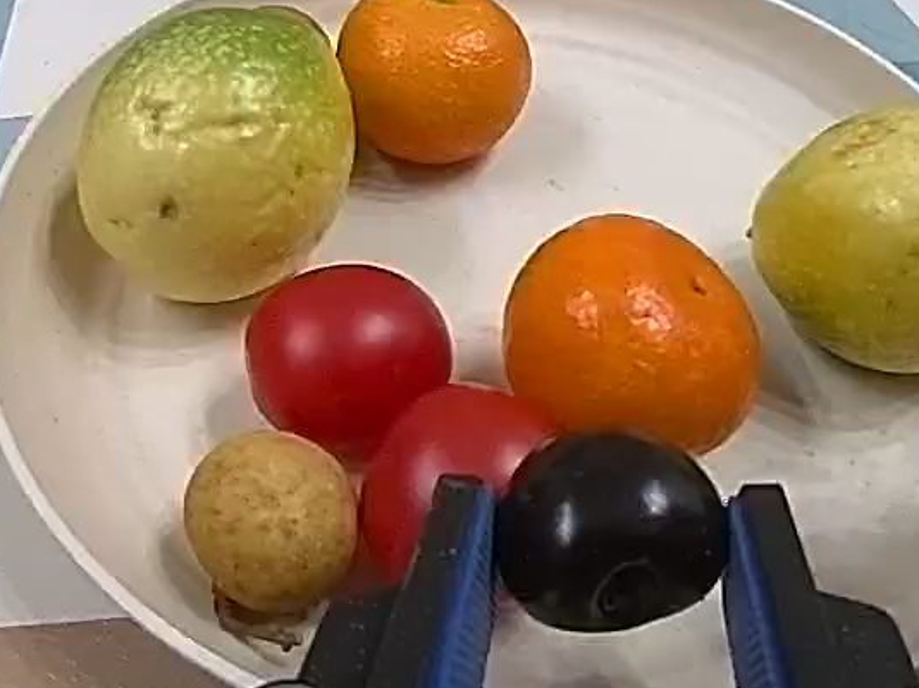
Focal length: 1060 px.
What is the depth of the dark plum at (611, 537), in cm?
12.2
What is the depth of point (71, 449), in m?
0.136
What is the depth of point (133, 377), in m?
0.160
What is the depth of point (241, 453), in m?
0.131
